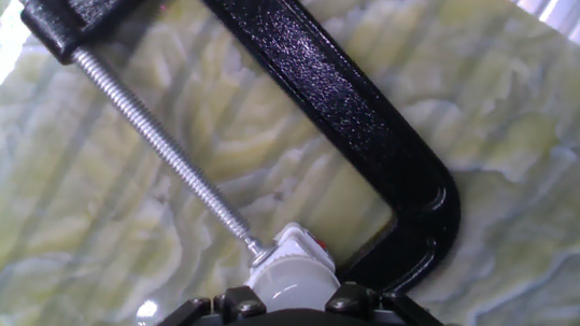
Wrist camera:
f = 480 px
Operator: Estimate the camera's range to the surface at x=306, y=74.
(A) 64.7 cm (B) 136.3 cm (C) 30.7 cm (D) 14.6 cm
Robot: (C)
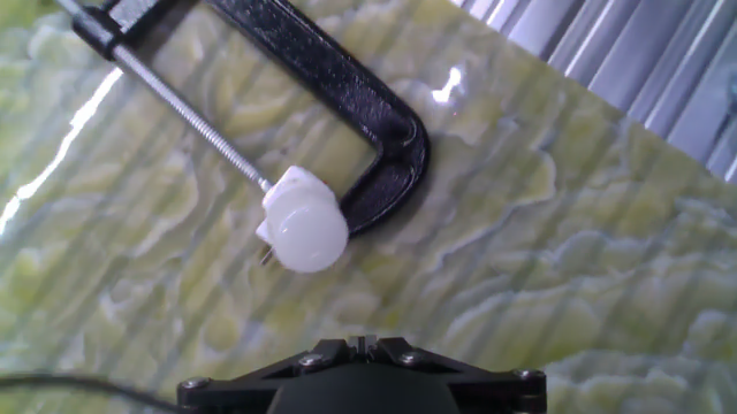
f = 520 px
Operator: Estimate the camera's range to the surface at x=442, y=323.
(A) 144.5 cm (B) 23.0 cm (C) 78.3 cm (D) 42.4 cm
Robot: (D)
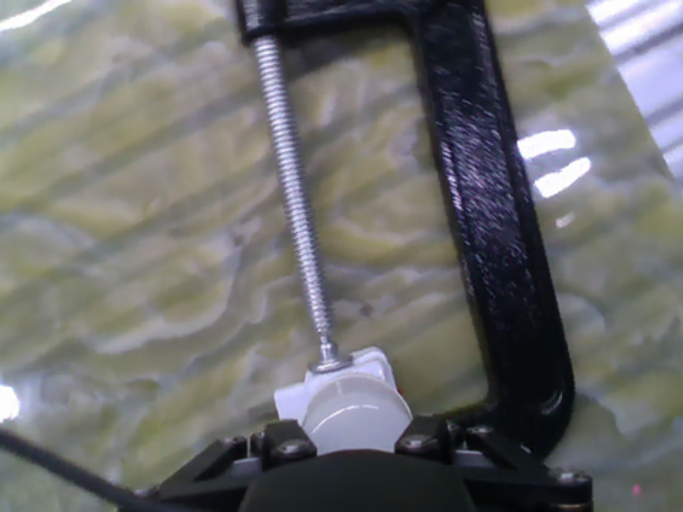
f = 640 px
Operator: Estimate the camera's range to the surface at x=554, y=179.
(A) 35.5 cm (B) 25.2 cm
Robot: (A)
